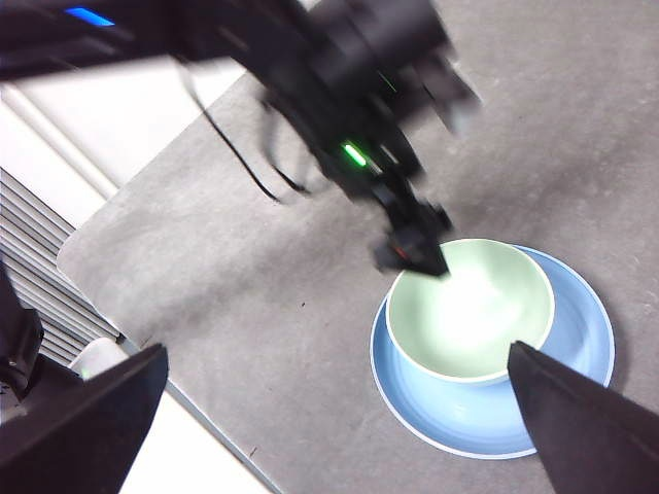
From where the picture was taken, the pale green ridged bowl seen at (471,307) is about 44.5 cm away.
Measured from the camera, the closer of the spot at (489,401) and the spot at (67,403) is the spot at (67,403).
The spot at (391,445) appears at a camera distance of 39.8 cm.
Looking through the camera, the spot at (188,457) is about 45.5 cm away.
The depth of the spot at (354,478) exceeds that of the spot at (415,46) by 14.0 cm.
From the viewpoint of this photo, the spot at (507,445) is 35.8 cm away.
